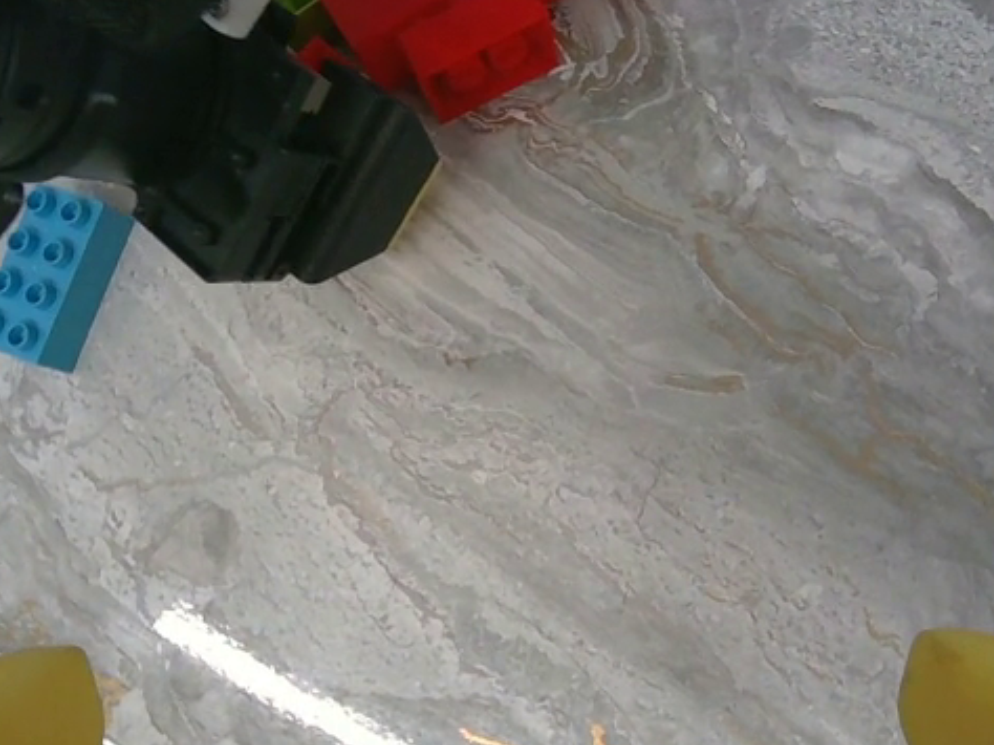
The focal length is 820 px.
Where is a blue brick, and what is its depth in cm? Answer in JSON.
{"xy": [66, 242], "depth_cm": 29.5}
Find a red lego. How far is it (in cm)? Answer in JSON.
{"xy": [491, 43], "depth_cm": 26.6}
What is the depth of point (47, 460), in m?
0.303
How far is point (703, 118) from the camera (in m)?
0.279
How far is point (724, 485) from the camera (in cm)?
25.5
